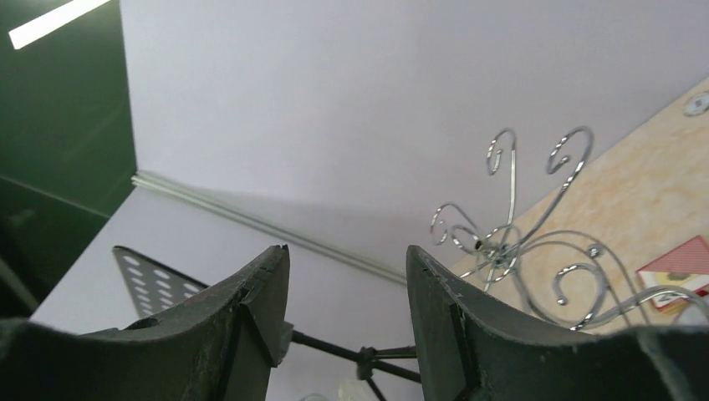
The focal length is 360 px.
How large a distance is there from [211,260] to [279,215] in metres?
0.220

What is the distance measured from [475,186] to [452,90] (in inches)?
9.97

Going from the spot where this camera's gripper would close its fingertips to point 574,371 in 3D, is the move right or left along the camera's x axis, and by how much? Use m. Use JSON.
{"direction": "right", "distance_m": 0.030}

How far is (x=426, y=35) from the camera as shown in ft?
1.941

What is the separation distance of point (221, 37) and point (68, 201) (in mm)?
1245

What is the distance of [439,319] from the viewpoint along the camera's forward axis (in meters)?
0.093

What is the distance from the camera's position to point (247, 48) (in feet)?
2.186

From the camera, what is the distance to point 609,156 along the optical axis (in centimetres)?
66.7

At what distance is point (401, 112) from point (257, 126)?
1.062ft

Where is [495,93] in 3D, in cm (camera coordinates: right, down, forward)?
(25.2, -19.6, 64.6)

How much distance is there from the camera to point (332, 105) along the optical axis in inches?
28.80

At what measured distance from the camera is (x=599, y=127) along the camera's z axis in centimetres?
65.2

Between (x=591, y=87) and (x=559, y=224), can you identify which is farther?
(x=559, y=224)

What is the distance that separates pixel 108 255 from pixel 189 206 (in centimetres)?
23.3

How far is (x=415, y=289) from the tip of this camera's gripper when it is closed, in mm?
35

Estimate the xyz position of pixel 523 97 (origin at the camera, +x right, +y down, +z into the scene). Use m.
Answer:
(0.301, -0.188, 0.639)

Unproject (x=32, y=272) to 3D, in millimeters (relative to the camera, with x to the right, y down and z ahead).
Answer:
(-1895, 410, 2098)

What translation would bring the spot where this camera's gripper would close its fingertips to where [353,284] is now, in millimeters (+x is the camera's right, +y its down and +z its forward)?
(-1, 224, 937)

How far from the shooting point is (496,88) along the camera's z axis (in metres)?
0.636

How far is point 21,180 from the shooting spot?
1.388 meters

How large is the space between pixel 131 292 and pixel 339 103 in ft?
1.648

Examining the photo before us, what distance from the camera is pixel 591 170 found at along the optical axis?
69.5cm

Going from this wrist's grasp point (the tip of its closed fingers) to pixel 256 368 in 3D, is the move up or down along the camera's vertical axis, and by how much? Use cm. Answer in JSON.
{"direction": "down", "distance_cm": 2.5}

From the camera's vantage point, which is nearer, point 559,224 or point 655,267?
point 655,267

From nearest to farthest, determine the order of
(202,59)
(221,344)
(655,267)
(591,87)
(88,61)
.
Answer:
(221,344) < (655,267) < (591,87) < (202,59) < (88,61)

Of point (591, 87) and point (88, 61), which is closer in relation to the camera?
point (591, 87)

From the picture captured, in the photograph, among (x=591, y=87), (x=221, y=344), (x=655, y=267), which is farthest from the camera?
(x=591, y=87)
